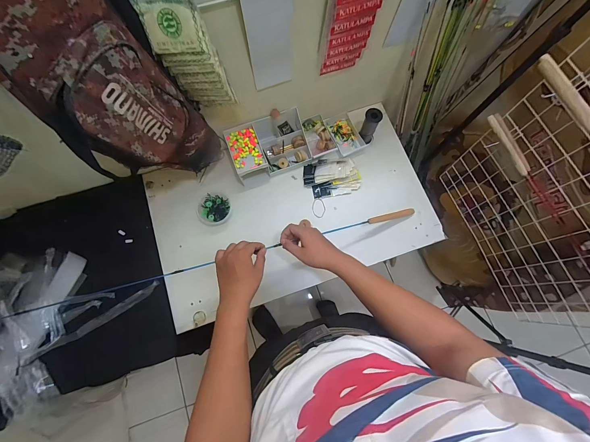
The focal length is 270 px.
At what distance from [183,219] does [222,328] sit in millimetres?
437

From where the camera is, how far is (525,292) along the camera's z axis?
870 millimetres

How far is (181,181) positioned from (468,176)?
0.97 m

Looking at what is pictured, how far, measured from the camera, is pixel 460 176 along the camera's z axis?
975 mm

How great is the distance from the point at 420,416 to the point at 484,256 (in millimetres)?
991

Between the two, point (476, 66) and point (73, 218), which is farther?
point (476, 66)

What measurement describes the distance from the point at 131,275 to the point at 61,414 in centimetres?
37.8

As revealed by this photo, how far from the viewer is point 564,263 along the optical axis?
0.72 metres

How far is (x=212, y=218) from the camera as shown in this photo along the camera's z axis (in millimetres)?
766

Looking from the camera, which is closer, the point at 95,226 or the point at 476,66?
the point at 95,226

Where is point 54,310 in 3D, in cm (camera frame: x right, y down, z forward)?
(-63.2, 23.6, 69.7)

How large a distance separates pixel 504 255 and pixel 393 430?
934mm

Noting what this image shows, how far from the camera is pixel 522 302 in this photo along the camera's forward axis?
89.4 centimetres

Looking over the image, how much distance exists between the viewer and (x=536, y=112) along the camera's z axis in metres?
0.65

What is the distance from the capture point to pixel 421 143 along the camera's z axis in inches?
35.58

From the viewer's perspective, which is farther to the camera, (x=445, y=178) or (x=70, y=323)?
(x=445, y=178)

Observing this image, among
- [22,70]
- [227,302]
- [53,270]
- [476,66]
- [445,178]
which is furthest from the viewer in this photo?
[445,178]

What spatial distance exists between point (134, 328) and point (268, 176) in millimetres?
587

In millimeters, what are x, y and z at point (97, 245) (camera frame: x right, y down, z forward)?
(-570, 72, 766)

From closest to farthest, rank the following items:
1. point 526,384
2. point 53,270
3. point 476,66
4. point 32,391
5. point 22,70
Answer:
point 526,384 < point 22,70 < point 32,391 < point 53,270 < point 476,66

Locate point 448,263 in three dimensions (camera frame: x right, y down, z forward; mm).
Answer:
(740, 207, 1277)

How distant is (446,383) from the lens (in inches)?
10.26

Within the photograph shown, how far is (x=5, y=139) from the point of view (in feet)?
1.07
